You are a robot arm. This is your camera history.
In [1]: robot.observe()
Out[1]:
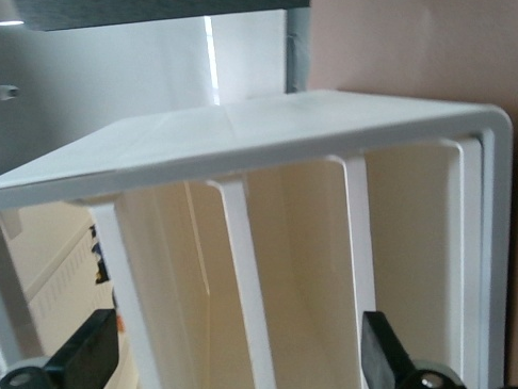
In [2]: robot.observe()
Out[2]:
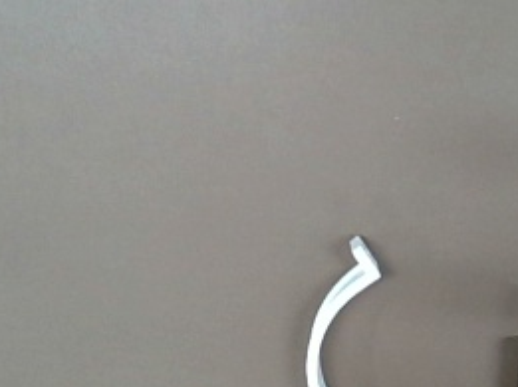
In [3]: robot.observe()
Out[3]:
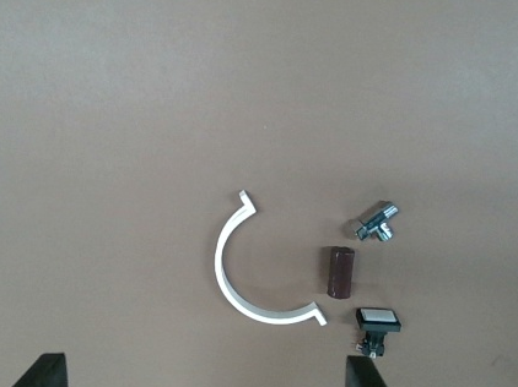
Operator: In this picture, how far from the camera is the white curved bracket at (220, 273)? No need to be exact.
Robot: About 593 millimetres
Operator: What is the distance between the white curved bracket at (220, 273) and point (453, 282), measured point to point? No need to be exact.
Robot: About 302 millimetres
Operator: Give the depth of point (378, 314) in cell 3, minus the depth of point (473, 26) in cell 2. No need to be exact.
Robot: 133 millimetres
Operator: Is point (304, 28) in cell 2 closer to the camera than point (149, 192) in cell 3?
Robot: Yep
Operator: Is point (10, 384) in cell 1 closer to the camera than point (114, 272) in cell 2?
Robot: Yep
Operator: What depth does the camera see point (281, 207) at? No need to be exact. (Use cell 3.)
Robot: About 602 millimetres
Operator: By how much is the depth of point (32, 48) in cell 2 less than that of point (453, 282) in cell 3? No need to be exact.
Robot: 99 millimetres
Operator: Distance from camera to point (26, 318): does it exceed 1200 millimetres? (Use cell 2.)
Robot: Nope
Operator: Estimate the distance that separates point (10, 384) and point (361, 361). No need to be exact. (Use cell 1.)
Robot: About 111 millimetres
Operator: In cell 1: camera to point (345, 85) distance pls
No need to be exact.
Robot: About 501 millimetres
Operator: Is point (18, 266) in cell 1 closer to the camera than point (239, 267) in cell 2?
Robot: Yep
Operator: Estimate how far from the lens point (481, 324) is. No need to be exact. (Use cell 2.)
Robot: About 515 millimetres
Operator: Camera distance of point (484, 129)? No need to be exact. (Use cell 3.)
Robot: About 591 millimetres
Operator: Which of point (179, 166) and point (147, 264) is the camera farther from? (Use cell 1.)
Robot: Point (147, 264)
